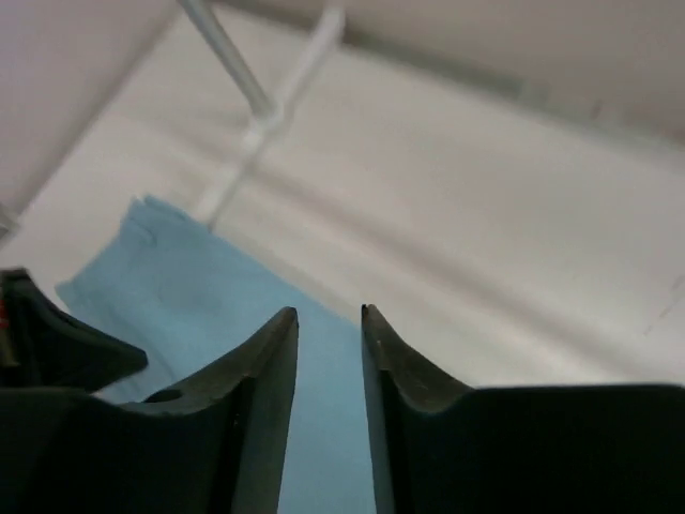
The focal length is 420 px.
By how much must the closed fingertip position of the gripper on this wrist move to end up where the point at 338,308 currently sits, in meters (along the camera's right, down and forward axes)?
(-0.002, 0.037, 0.343)

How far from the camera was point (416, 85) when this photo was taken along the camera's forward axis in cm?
57.1

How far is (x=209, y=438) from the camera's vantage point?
0.195ft

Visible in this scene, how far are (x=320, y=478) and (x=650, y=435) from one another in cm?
44.7

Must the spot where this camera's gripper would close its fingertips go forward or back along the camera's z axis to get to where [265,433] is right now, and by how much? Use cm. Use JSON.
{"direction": "back", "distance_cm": 5.1}

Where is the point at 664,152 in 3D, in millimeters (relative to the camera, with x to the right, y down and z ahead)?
(347, -117, 455)

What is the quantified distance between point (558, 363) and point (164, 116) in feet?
2.174

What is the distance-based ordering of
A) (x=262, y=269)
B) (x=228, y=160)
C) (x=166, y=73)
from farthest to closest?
1. (x=166, y=73)
2. (x=228, y=160)
3. (x=262, y=269)

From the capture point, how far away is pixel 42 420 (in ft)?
0.107

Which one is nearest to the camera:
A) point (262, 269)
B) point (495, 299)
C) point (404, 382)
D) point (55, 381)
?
point (404, 382)

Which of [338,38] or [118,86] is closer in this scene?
[338,38]

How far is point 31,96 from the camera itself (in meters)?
0.646

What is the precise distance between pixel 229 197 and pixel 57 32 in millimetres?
379

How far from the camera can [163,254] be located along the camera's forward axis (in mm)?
583

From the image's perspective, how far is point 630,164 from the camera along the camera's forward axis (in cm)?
46.0

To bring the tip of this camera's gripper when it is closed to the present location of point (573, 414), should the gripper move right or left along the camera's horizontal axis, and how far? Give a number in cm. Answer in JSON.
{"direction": "right", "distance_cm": 2.3}

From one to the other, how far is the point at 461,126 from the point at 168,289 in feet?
1.431

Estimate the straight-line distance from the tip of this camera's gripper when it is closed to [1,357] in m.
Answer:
0.256

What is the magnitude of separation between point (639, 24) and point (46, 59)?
766 millimetres

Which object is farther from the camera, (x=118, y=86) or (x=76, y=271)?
(x=118, y=86)

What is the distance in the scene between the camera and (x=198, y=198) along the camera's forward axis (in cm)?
60.4

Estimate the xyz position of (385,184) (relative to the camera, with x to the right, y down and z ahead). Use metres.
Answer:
(0.052, -0.094, 0.531)

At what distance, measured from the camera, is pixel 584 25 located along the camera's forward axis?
39.0 cm

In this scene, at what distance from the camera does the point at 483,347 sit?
1.433 feet

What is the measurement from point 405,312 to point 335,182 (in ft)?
0.640

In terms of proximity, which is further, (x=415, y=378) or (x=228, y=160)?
(x=228, y=160)

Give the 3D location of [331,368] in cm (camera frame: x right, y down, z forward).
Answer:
(-1.4, 11.7, 45.7)
